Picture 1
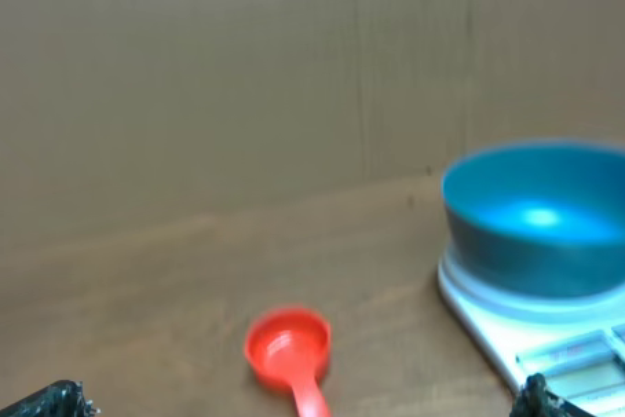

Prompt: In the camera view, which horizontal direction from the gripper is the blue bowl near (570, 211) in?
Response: right

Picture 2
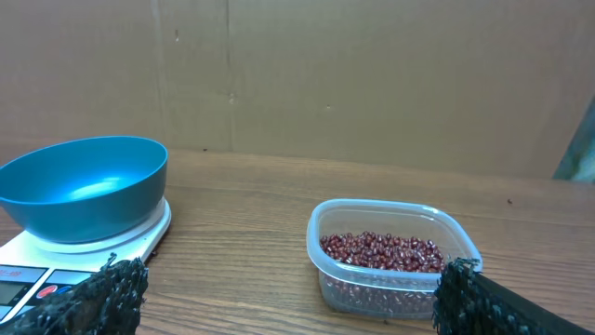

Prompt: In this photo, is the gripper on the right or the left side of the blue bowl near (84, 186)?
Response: right

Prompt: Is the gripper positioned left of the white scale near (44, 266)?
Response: no

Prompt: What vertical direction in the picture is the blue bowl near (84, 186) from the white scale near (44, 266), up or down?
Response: up

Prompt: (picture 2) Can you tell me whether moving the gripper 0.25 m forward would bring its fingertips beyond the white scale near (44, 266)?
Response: yes

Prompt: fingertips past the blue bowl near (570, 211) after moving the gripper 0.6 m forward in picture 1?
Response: yes

